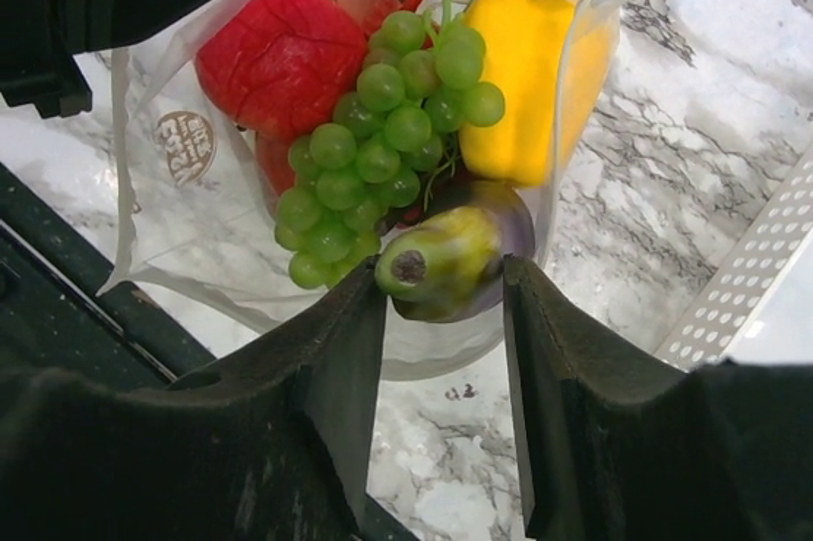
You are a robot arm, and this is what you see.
Could you tell me whether the food at (278,67) would fit into a gap 0.1 meters wide? Return a boolean.
true
Straight-line distance, the food at (278,67) to the white basket at (800,304)? I need it in metres. Round it. Reply in plain English.
Roughly 0.40 meters in a straight line.
Depth estimate for the white basket, please. I need it in metres. Round it. Reply in plain English.
Looks like 0.42 meters.
